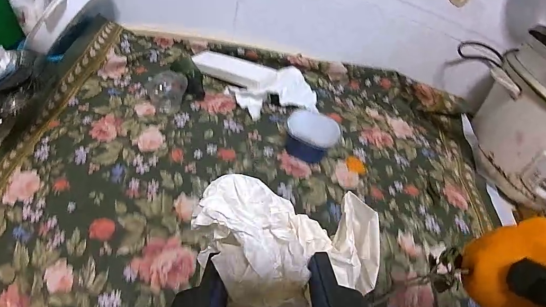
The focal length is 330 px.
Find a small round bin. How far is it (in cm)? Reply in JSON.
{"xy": [311, 132], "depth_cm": 40.9}
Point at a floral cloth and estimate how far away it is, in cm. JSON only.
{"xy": [73, 235], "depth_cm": 28.6}
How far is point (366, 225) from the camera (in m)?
0.133
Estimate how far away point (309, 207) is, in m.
0.375
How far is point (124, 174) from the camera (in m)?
0.353
